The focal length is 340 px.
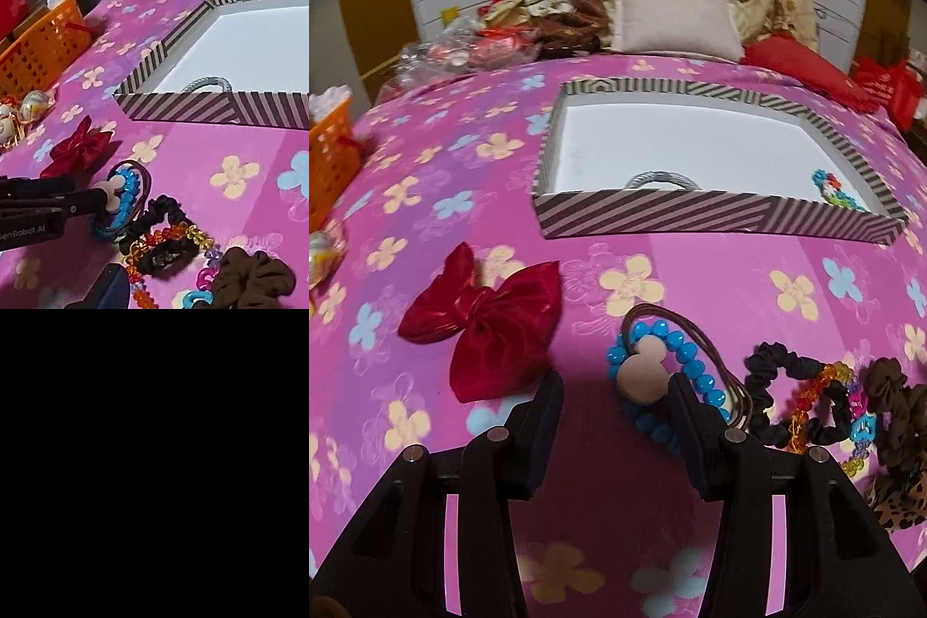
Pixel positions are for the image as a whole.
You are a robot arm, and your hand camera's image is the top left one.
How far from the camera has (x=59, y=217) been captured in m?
0.212

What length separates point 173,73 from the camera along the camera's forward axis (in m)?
0.407

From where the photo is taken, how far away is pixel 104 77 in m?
0.508

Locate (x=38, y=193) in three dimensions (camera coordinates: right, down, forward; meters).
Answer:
(-0.104, 0.033, 0.293)

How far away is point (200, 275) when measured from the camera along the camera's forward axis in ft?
0.657

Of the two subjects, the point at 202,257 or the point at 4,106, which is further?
the point at 4,106

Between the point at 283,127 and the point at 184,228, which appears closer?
the point at 184,228

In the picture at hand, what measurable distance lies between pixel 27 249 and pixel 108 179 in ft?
0.376

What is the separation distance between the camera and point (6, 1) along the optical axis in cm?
58.9

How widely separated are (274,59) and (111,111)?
0.672 feet

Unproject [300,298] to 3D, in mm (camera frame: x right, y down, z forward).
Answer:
(75, 77, 158)

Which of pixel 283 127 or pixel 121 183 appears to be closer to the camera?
pixel 283 127

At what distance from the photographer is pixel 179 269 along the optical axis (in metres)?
0.215

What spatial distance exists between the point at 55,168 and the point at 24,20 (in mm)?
427

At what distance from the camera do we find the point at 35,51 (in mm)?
622

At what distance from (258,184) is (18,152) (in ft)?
1.303

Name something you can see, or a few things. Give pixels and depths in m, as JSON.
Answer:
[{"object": "striped box", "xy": [298, 110], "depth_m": 0.226}, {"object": "orange basket", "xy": [42, 46], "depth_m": 0.633}]

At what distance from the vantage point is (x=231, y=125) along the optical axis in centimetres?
28.8
